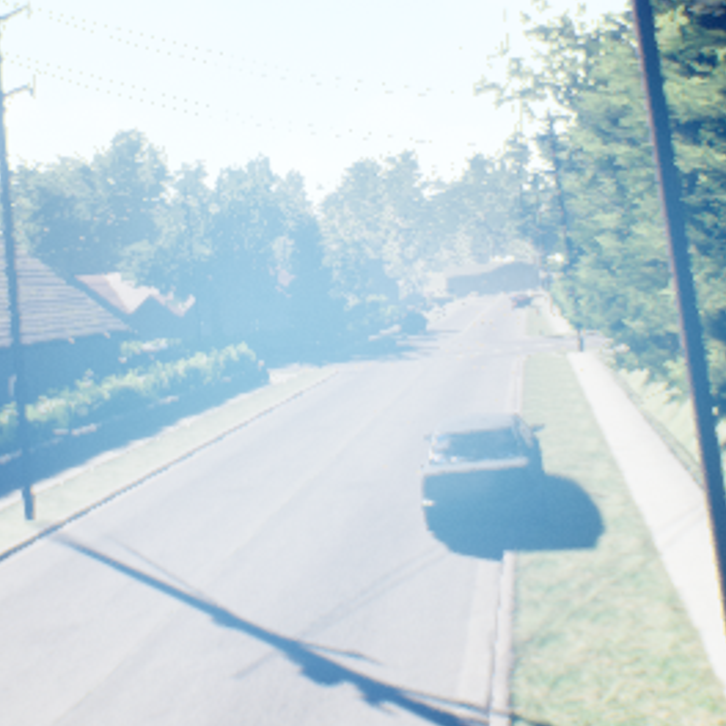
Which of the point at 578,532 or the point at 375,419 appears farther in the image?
the point at 375,419

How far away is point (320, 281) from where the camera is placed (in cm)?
6304

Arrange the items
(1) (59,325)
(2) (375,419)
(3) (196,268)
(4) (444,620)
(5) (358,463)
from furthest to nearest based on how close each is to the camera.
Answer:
(3) (196,268) → (1) (59,325) → (2) (375,419) → (5) (358,463) → (4) (444,620)

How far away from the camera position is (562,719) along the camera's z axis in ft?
29.3

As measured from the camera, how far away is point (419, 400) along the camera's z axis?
106 feet

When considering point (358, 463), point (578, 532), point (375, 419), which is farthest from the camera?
point (375, 419)

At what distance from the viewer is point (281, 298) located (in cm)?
6950

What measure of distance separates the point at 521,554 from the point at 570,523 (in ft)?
5.54

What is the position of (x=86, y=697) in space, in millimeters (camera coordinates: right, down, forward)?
(-3111, 3583, 10194)

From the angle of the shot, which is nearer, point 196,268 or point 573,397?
point 573,397

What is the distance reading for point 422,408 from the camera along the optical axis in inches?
1186

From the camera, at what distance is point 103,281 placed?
76.4 metres

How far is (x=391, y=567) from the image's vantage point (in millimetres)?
13926

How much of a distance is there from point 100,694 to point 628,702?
5.46 metres

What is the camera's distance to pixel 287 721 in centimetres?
940

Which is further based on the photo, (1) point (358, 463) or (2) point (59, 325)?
(2) point (59, 325)

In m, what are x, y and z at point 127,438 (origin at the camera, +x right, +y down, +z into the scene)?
(-7.71, 2.29, 28.54)

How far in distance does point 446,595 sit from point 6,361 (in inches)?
766

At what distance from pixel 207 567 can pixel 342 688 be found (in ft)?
16.5

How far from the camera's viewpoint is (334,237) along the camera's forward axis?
6994 centimetres

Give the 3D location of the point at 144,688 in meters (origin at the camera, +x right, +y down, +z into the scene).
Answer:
(-2.49, 3.51, 10.31)

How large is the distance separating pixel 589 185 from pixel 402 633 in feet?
86.0

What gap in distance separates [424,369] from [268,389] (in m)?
7.75
